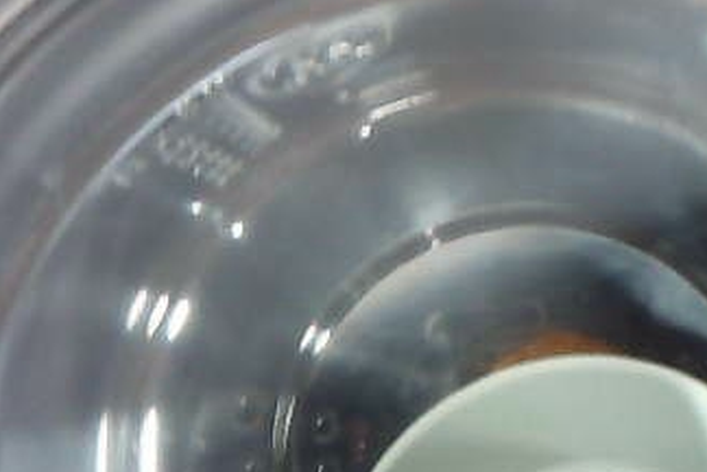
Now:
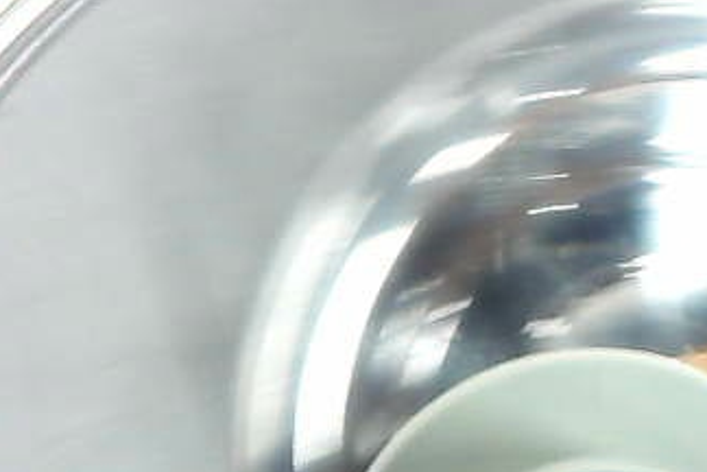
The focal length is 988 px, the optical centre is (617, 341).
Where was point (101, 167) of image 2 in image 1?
out of view
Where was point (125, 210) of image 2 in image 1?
out of view
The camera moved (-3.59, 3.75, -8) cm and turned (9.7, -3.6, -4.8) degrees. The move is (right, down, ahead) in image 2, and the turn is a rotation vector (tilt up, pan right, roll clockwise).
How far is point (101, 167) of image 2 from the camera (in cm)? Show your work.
Same point in image 1: out of view, so can't triangulate
Depth ≈ 38.5 cm
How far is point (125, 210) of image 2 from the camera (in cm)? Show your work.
Same point in image 1: out of view, so can't triangulate
Depth ≈ 38.7 cm
